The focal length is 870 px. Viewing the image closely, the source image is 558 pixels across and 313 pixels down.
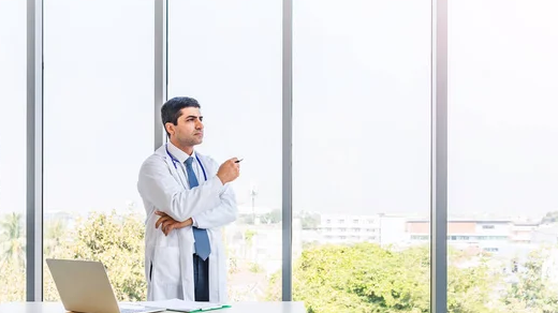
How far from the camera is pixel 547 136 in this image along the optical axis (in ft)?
14.2

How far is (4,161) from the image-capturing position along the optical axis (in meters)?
4.45

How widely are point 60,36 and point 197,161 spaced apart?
1.12m

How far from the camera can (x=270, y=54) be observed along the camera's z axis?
4398 millimetres

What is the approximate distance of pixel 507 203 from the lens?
4.31 m

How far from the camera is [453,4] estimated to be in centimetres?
438

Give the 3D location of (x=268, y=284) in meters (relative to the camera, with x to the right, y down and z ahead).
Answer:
(-0.05, 0.64, 4.34)

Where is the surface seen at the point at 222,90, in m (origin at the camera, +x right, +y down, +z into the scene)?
(-0.29, -0.33, 4.40)

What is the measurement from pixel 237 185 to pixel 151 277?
2.47 feet

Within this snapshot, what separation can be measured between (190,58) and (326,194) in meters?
0.98

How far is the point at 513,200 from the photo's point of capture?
4.31m

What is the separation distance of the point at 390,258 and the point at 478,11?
133cm

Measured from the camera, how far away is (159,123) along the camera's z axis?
14.4 ft

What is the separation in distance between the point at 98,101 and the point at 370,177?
1441 mm

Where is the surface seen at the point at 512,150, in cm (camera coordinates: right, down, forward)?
(116, -3, 434)

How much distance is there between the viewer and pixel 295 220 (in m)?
4.34

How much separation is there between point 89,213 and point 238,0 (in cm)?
132

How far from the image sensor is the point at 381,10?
4.42 meters
